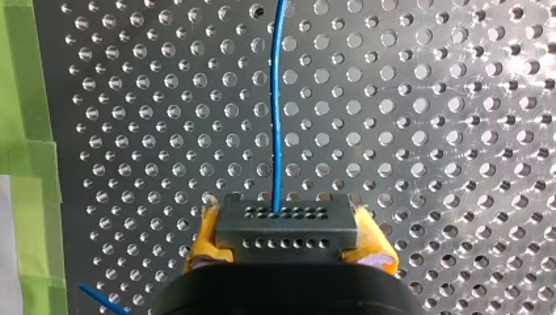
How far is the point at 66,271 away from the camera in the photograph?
0.305 m

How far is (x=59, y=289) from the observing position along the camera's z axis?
310mm

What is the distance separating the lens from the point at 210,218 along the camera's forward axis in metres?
0.120

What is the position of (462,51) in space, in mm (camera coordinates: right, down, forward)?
(107, -69, 233)

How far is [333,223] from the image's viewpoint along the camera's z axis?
11.1cm

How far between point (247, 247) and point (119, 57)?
20.6 centimetres

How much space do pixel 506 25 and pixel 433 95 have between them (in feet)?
0.178

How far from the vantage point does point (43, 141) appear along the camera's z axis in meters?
0.287

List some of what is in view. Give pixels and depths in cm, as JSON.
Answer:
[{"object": "connector", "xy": [286, 227], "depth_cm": 10.9}]

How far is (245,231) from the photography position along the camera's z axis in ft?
0.363

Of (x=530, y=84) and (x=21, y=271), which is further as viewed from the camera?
(x=21, y=271)

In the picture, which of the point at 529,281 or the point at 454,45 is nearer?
the point at 454,45

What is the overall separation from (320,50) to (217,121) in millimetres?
81

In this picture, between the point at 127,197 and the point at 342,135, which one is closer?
the point at 342,135

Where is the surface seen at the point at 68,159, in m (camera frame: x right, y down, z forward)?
(-0.152, -0.007, 0.286)

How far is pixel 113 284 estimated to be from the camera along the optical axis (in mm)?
301

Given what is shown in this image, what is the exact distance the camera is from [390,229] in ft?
0.859

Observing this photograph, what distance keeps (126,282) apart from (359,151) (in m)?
0.199
